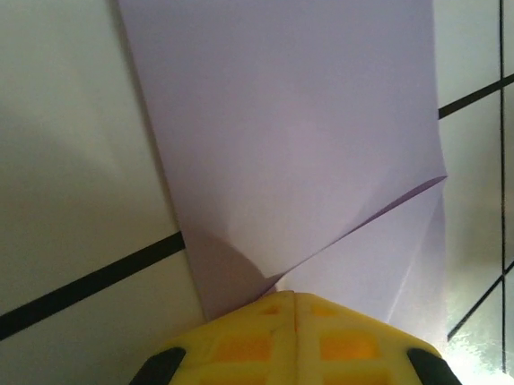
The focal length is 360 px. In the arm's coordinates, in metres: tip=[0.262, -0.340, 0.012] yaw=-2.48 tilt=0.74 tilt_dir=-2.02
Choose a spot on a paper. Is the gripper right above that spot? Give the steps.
Paper: pixel (288, 76)
Going straight down, the gripper lands at: (285, 307)
Error right in the picture: about 0.000 m
Error up in the picture: about 0.061 m
Picture right, in the arm's axes = (cos(yaw), sin(yaw)) = (cos(-2.48), sin(-2.48)) = (-0.789, -0.614)
Picture up, in the arm's axes = (-sin(yaw), cos(yaw)) = (0.614, -0.789)
Move = error right * picture right + error up * picture up = 0.000 * (-0.789, -0.614) + 0.061 * (0.614, -0.789) = (0.037, -0.048) m
Goal = tip + move = (0.262, -0.340) + (0.037, -0.048) = (0.299, -0.388) m
Length of the move = sqrt(0.037^2 + (-0.048)^2) = 0.061 m
Lined up (within 0.02 m)? 0.061 >= 0.02, so no
